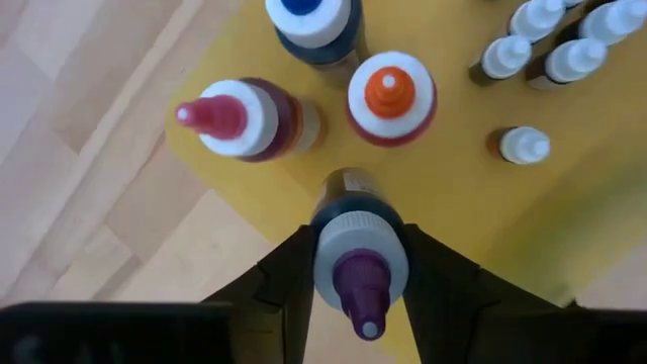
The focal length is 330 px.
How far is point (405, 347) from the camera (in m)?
0.22
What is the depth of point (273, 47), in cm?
20.9
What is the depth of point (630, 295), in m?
0.19
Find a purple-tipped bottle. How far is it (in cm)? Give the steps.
Location: (359, 273)
Edges: (361, 249), (361, 338)
Apparent span = 338 - 249 = 89 px
Actual span ≈ 2.2 cm
Distance = focal length × actual span / apparent span = 330 × 2.2 / 89 = 8.2 cm
